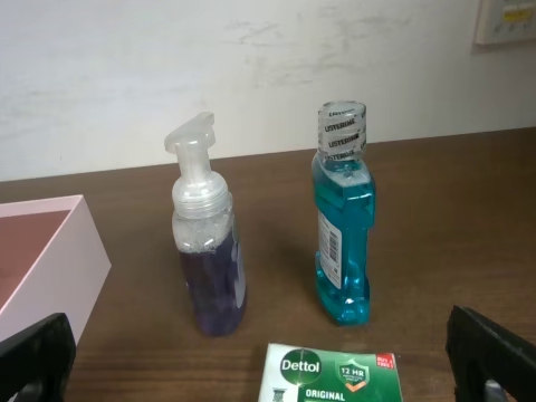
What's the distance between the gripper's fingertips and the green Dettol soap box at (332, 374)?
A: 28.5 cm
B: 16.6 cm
B
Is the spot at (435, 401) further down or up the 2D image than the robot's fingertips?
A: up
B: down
B
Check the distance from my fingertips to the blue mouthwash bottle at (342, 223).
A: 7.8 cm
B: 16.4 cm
B
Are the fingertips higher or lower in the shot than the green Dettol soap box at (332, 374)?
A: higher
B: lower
A
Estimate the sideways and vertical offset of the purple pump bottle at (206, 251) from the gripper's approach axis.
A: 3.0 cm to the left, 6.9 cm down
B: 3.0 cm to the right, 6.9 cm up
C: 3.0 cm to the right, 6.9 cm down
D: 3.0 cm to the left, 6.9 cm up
A
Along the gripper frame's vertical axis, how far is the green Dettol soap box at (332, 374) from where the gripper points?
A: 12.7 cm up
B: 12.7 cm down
B
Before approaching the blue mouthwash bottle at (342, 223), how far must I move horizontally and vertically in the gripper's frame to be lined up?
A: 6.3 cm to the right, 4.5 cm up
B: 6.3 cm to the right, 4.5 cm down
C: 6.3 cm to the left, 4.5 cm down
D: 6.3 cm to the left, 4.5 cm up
B
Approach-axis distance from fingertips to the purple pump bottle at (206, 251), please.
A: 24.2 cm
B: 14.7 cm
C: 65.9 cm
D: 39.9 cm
B
